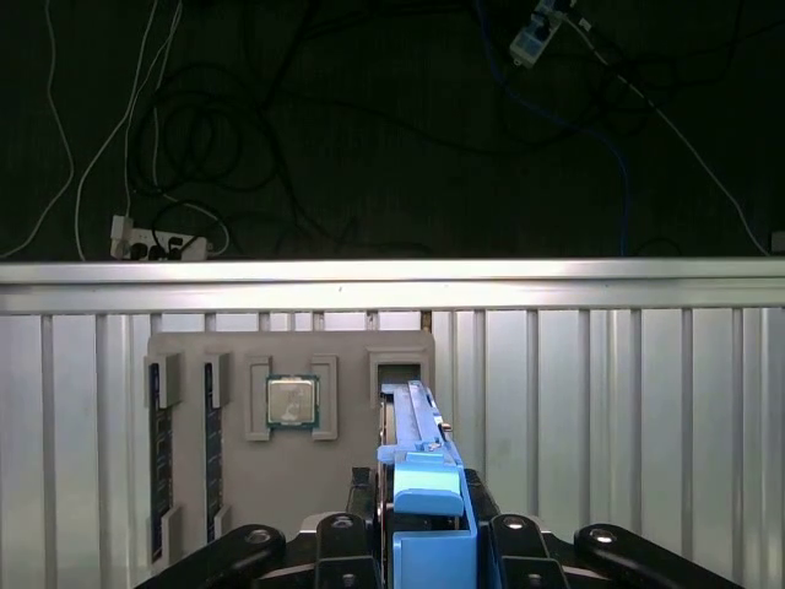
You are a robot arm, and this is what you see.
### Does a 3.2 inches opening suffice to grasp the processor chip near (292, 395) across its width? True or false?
true

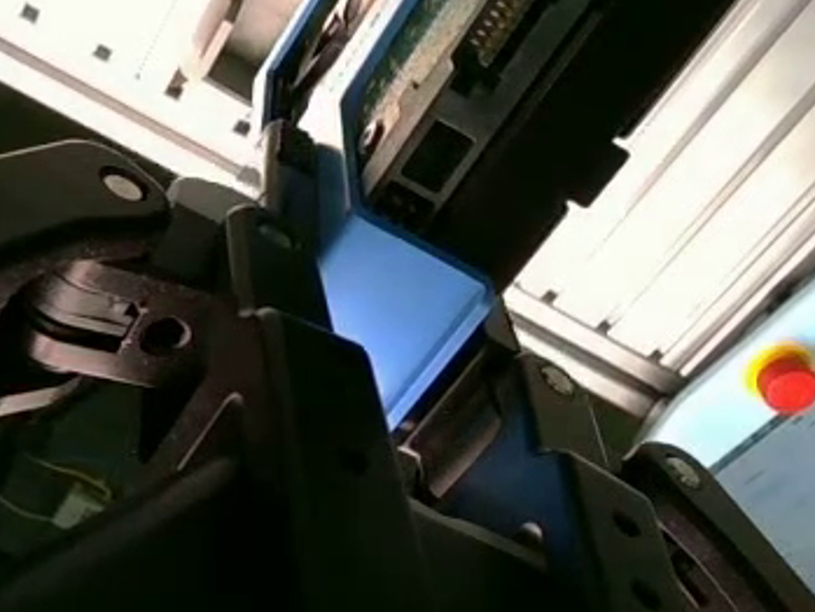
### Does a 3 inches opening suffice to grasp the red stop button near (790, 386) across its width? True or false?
true

